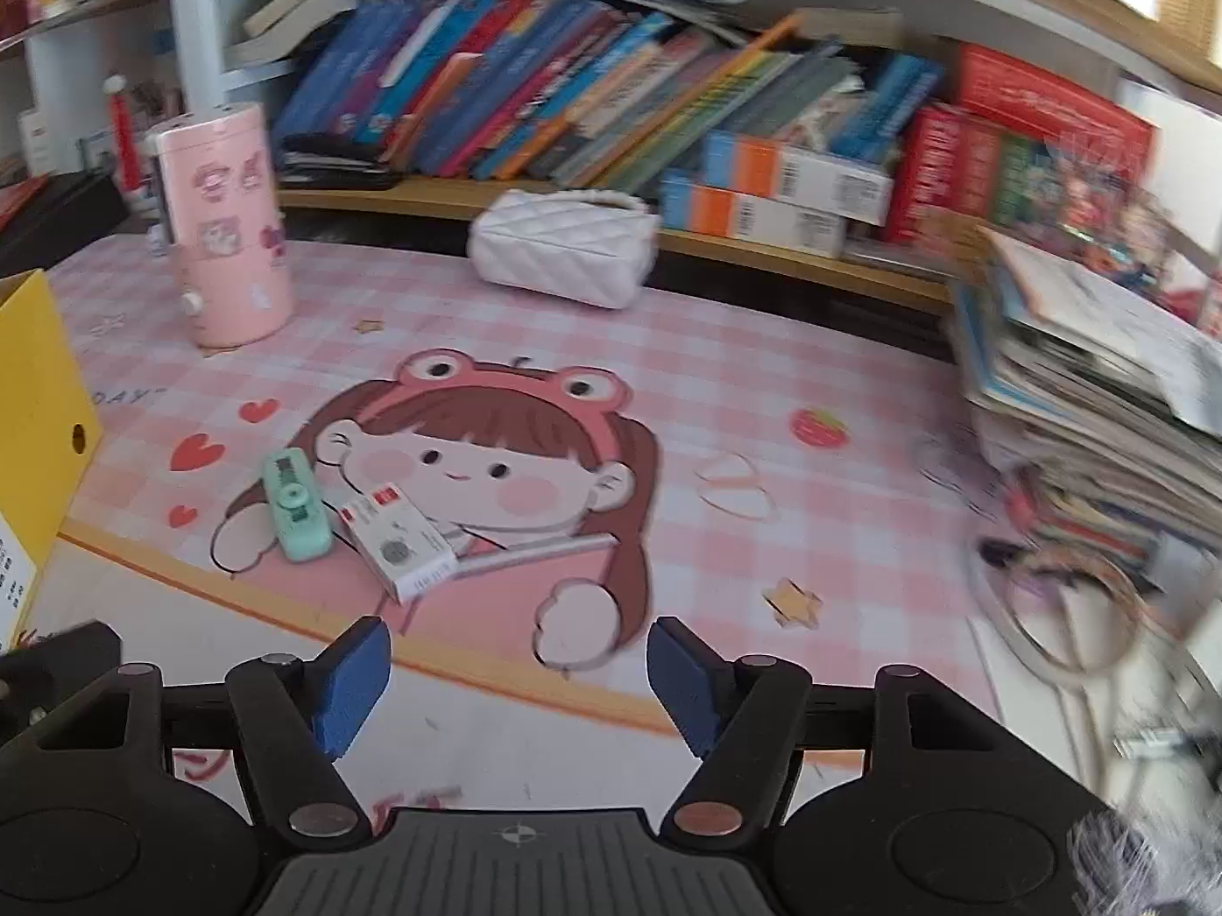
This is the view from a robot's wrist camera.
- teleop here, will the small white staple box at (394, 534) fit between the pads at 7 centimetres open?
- Yes
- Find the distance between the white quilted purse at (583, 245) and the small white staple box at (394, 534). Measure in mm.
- 255 millimetres
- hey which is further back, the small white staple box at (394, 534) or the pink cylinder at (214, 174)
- The pink cylinder
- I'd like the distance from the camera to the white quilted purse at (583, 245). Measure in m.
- 0.429 metres
